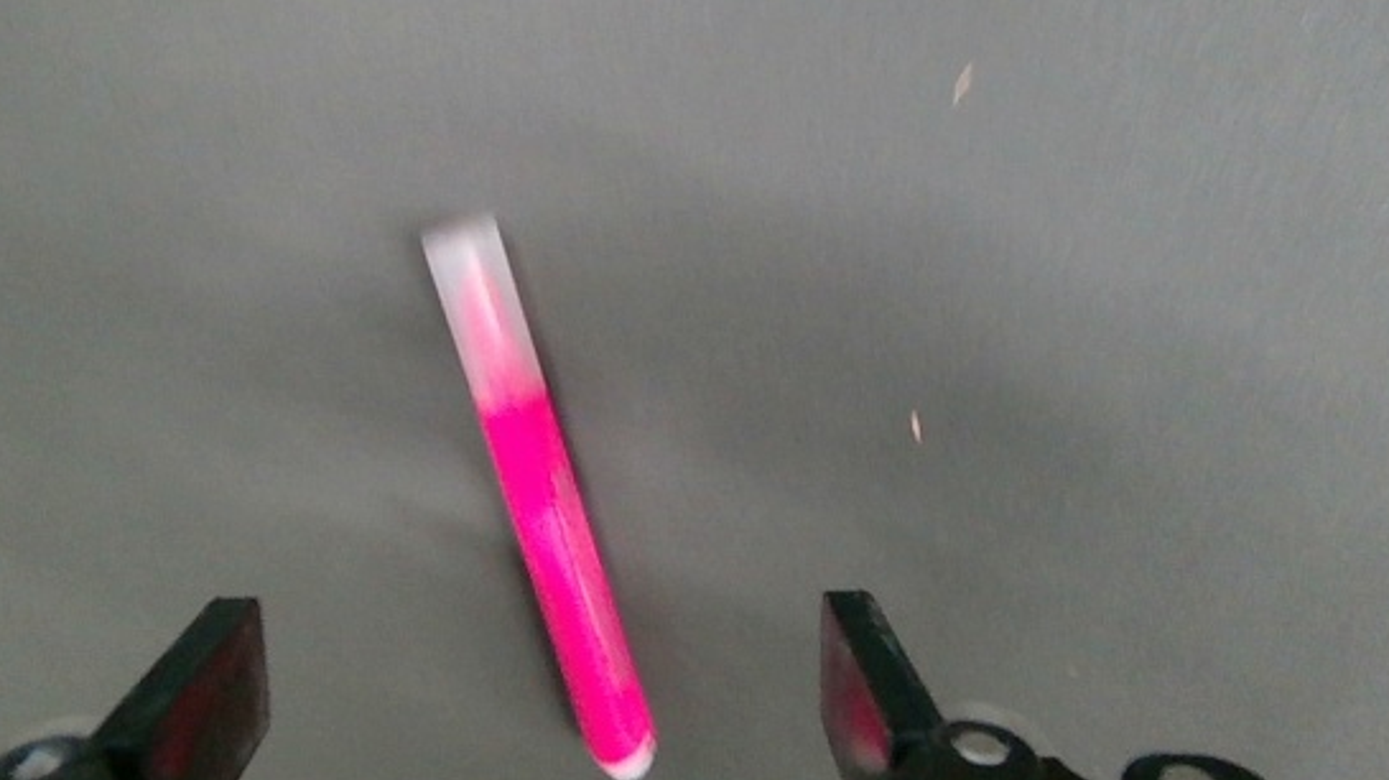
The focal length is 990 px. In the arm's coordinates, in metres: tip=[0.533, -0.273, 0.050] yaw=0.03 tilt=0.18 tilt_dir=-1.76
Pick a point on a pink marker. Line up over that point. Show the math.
Pink marker: at (467, 258)
Going straight down, the gripper lands at: (569, 521)
Gap right in the picture ≈ -0.019 m
Gap up in the picture ≈ 0.057 m
Picture right, in the arm's axes = (cos(yaw), sin(yaw)) = (cos(0.03), sin(0.03)) = (1.000, 0.030)
Picture up, in the arm's axes = (-sin(yaw), cos(yaw)) = (-0.030, 1.000)
Move = gap right × picture right + gap up × picture up = -0.019 × (1.000, 0.030) + 0.057 × (-0.030, 1.000) = (-0.021, 0.056) m
Target = tip + move = (0.533, -0.273) + (-0.021, 0.056) = (0.512, -0.217) m
Distance to move = √((-0.021)² + 0.056²) = 0.060 m
Lined up already (within 0.02 m)? 0.060 ≥ 0.02, so no
